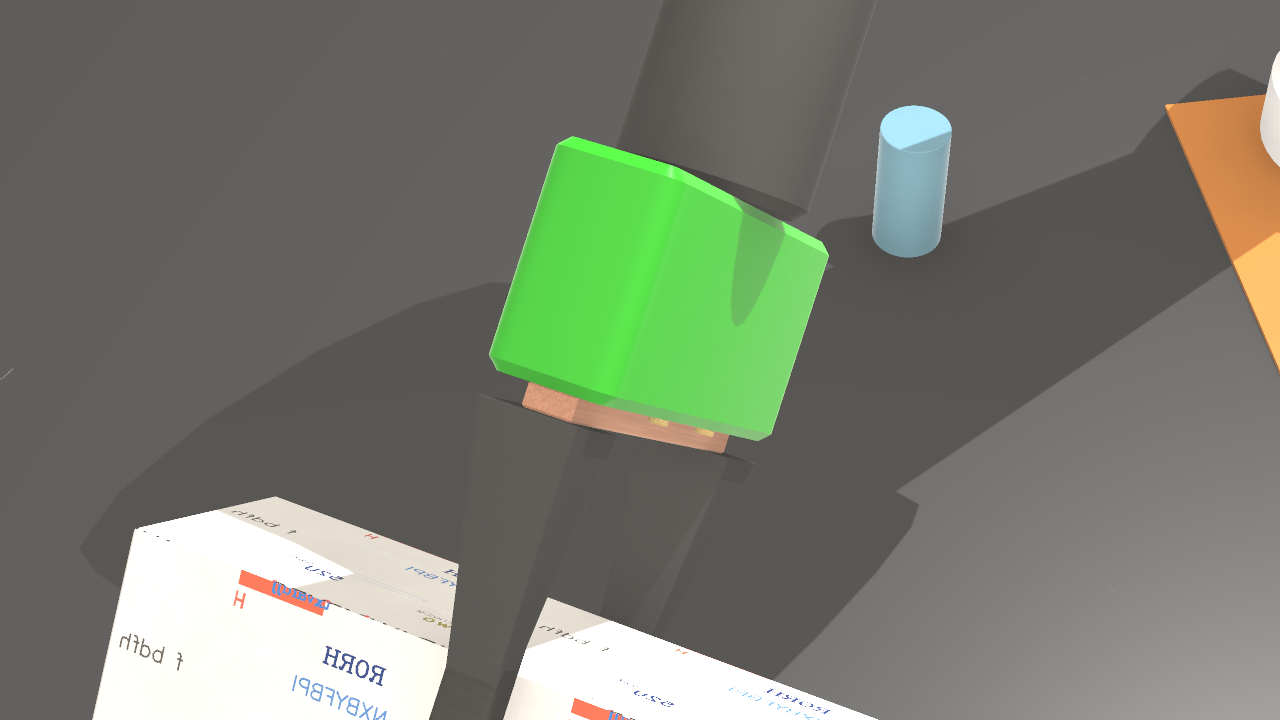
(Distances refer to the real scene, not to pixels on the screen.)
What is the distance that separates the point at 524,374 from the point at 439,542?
308mm

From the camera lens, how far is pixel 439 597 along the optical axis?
0.62m

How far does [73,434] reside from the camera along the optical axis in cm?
89.4

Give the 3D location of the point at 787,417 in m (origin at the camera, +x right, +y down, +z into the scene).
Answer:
(0.052, 0.020, 0.896)

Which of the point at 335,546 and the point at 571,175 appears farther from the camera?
the point at 335,546

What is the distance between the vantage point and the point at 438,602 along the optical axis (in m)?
0.62

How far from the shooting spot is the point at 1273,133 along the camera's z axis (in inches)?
38.24

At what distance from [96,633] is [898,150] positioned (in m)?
0.33

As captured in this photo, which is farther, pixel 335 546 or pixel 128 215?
pixel 128 215

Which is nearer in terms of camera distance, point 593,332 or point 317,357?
point 593,332

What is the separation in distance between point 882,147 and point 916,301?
59mm

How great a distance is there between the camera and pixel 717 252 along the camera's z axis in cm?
58.4

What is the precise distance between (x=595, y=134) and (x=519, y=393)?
0.460ft

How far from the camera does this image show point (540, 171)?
98.5 centimetres

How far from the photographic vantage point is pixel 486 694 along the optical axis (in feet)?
1.86

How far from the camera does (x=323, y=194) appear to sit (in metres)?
0.98

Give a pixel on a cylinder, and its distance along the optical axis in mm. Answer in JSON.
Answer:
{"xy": [911, 180], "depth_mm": 921}

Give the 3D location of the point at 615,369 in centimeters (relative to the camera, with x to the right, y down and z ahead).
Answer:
(-0.5, 0.2, 55.2)
